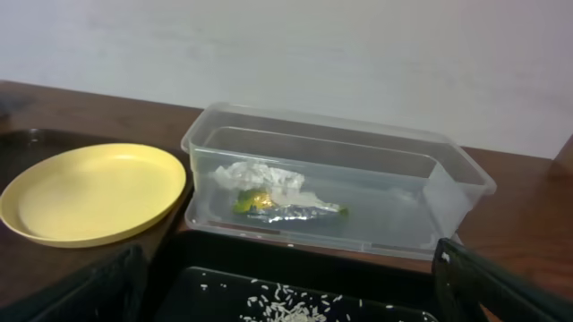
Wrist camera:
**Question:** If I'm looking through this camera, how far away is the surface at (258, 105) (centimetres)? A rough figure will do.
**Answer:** 60 cm.

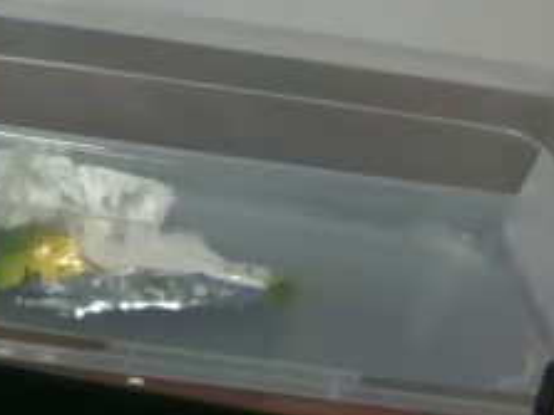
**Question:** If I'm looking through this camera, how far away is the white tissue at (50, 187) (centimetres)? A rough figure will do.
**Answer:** 29 cm.

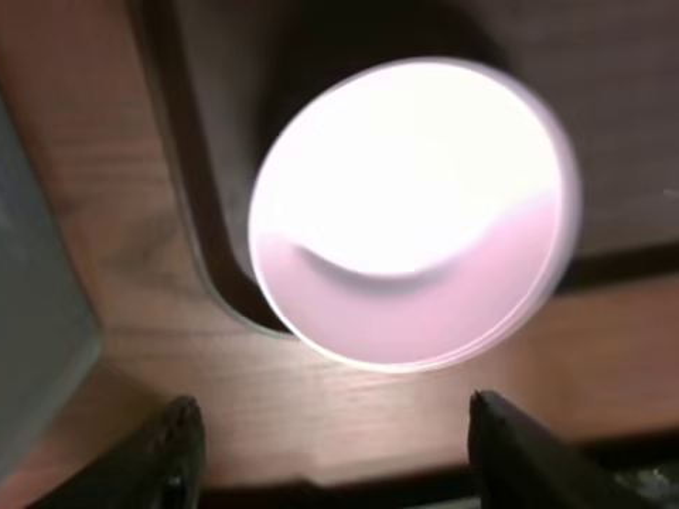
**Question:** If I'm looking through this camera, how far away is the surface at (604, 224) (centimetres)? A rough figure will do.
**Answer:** 23 cm.

